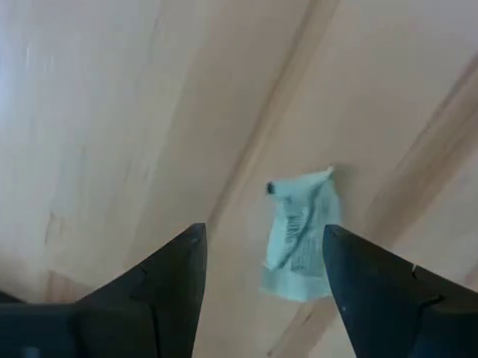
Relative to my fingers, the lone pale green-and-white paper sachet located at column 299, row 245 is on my right.
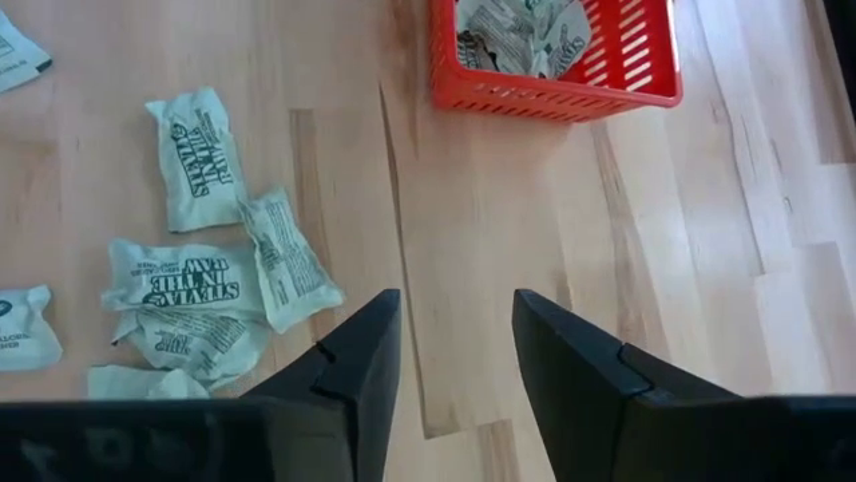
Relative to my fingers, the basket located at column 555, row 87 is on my right.
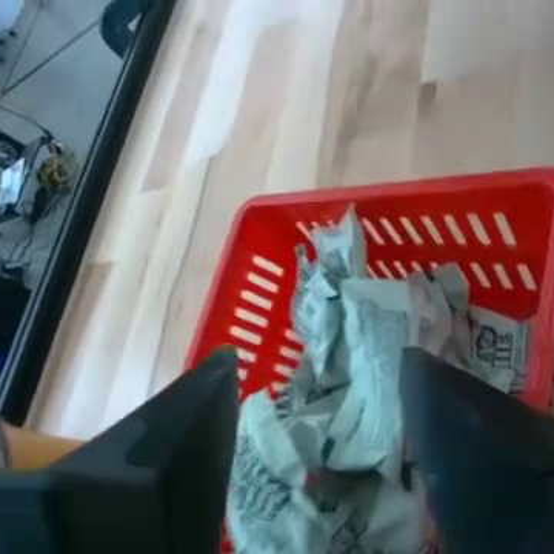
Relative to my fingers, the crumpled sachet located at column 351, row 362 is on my right.
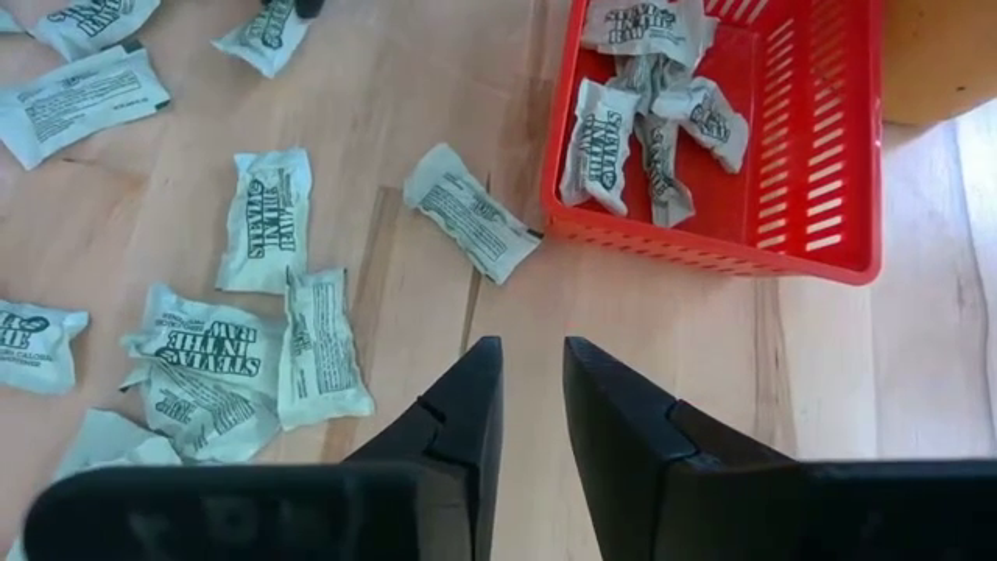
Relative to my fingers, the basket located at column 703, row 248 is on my right.
